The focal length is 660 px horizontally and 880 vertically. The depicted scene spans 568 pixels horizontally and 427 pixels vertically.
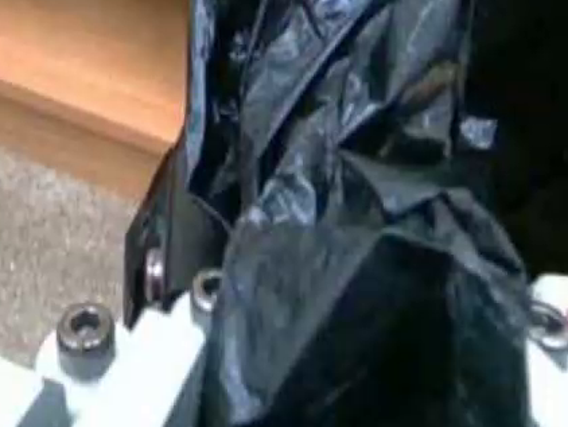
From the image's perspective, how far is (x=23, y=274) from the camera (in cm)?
48.4

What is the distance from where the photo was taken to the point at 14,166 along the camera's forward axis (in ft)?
1.752

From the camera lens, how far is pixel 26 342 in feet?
1.496

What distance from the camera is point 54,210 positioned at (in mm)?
522

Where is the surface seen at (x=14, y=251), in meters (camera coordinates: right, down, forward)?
(-0.210, 0.022, 0.491)

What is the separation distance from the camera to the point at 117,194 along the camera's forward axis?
548mm

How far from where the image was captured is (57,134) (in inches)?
20.68

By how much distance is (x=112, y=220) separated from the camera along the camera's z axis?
21.02 inches

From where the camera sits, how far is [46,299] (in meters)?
0.479

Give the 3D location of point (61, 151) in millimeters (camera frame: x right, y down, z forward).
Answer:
(-188, -39, 534)

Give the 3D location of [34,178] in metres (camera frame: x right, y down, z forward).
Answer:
(-0.211, -0.022, 0.534)

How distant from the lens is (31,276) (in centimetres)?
48.5
